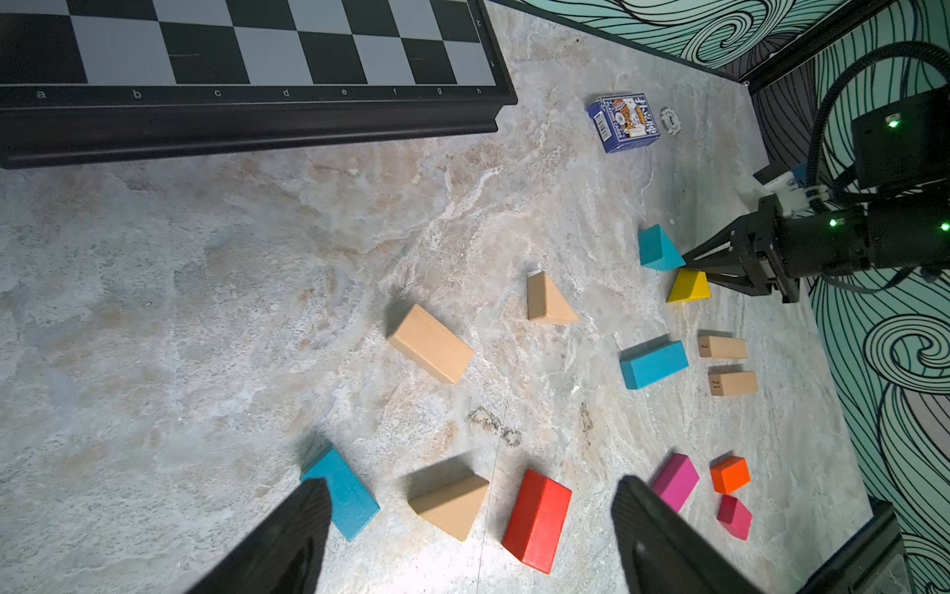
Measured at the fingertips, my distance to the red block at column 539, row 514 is 20.0 cm.
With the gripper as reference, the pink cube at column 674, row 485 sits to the right.
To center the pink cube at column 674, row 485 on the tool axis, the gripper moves 21.0 cm to the right and 22.0 cm down.
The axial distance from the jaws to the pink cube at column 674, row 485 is 16.1 cm.
